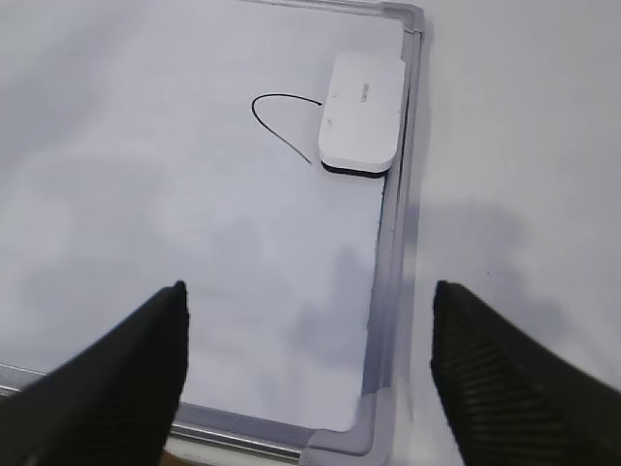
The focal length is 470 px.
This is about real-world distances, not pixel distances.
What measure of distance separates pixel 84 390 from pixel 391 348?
0.836 ft

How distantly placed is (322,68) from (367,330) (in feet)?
0.862

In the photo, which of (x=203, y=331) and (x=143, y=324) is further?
(x=203, y=331)

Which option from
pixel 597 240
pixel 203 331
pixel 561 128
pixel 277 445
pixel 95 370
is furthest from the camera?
pixel 561 128

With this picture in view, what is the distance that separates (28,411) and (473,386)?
0.250 feet

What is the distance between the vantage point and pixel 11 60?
1.504 ft

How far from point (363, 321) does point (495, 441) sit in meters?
0.226

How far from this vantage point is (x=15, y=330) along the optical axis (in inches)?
11.99

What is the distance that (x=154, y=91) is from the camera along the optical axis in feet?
1.426

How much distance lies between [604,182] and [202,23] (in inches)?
15.81

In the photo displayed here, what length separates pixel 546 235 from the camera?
35.4cm

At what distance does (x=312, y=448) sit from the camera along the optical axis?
260mm

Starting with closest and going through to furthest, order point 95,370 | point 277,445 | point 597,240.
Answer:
1. point 95,370
2. point 277,445
3. point 597,240

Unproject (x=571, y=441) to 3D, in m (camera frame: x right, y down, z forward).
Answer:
(0.035, 0.031, 0.065)

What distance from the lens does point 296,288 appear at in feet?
1.053

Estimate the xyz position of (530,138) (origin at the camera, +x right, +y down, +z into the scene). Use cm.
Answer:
(18.6, -6.6, 41.0)

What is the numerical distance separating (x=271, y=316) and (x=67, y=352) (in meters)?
0.126

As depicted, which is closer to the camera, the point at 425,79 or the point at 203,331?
the point at 203,331

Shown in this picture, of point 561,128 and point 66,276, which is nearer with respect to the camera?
point 66,276

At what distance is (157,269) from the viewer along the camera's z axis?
1.083ft

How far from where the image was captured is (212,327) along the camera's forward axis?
0.306m

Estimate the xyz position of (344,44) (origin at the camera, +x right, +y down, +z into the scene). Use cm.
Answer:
(3.2, -17.1, 47.7)

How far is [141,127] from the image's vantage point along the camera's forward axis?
408 mm
